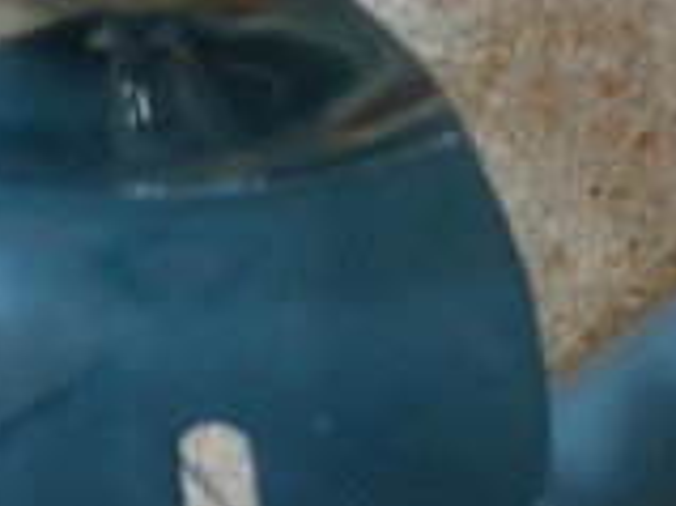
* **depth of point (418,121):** 8.0 centimetres
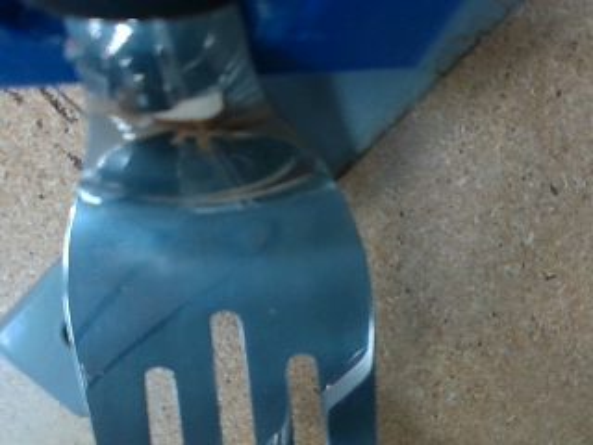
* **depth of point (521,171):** 15.0 centimetres
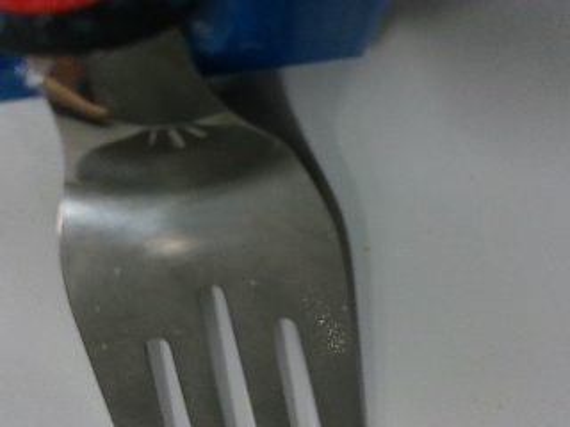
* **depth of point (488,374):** 9.7 centimetres
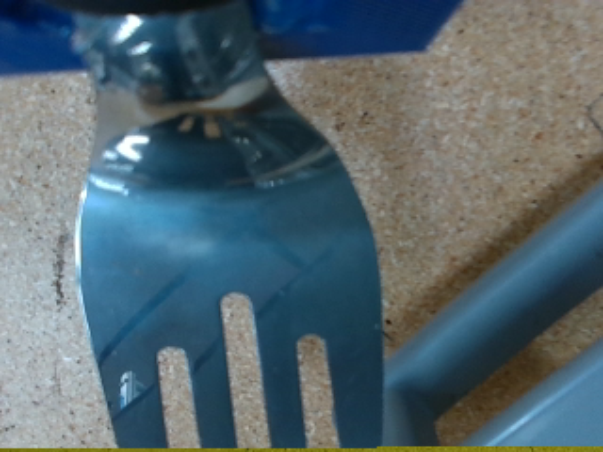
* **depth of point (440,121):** 15.9 centimetres
